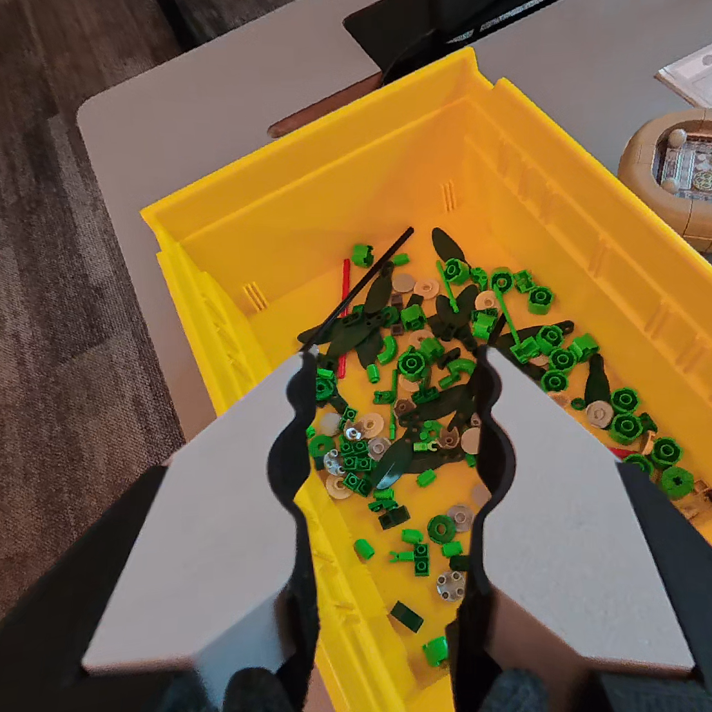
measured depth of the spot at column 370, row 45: 51 centimetres.
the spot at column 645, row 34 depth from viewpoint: 44 centimetres.
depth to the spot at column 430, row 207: 38 centimetres.
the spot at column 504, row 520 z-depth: 8 centimetres.
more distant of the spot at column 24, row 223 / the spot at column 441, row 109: The spot at column 24, row 223.
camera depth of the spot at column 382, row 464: 30 centimetres.
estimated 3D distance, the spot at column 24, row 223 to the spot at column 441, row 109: 171 centimetres.
